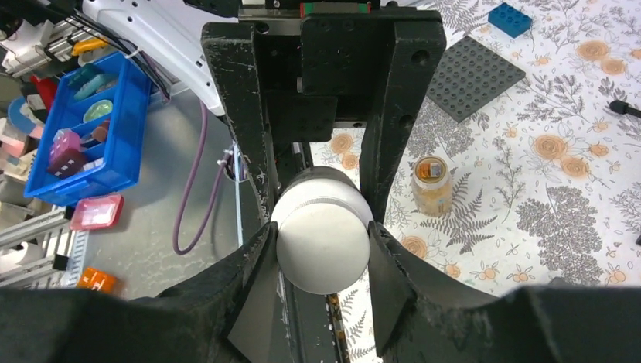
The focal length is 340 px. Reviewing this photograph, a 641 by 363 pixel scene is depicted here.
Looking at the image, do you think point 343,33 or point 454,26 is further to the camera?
point 454,26

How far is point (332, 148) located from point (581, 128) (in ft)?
1.18

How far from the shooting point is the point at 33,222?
2.377ft

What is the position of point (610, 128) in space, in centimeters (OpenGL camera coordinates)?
(38.9, 7.0, -43.9)

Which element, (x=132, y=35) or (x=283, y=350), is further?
(x=283, y=350)

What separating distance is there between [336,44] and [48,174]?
31.55 inches

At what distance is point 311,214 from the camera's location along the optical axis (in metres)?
0.13

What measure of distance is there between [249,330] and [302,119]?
0.14 m

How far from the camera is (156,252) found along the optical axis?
1.944 feet

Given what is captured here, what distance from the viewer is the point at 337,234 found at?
0.443ft

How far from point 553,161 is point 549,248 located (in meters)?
0.12

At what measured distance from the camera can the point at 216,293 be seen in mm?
70

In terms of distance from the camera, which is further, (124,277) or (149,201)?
(149,201)

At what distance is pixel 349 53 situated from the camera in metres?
0.15

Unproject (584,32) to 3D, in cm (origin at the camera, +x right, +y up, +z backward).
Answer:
(41.3, 23.4, -51.6)

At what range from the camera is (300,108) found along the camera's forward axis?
190 mm

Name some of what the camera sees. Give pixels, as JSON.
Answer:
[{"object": "small glass jar", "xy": [431, 181]}]

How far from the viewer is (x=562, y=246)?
0.40 m
